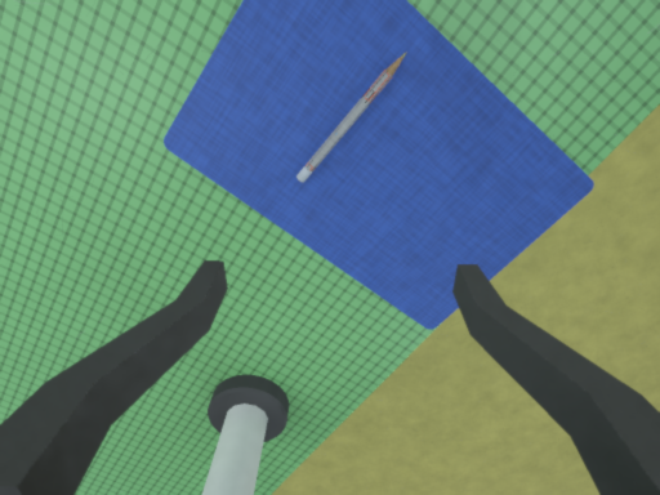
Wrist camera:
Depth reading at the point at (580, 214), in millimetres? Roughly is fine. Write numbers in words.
One thousand ninety-two millimetres
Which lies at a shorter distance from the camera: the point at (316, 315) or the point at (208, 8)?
The point at (208, 8)
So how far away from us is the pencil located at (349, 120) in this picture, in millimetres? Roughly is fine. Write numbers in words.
Three hundred twelve millimetres
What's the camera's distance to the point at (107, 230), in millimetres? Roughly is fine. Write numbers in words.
Three hundred seventy millimetres
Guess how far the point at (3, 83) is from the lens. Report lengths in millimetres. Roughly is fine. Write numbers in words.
Three hundred fifteen millimetres
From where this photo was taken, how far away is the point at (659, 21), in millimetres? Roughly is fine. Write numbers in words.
Two hundred eighty-five millimetres
